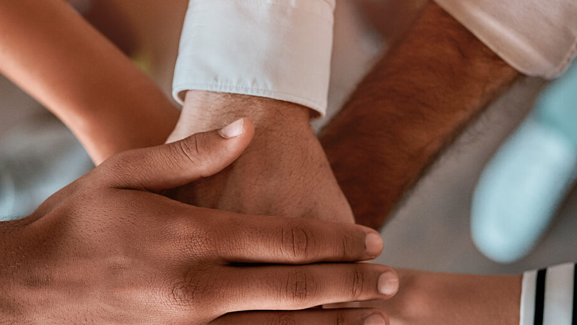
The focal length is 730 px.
Width-wise, the white sneaker seen at (521, 190) comes in at 102 mm.
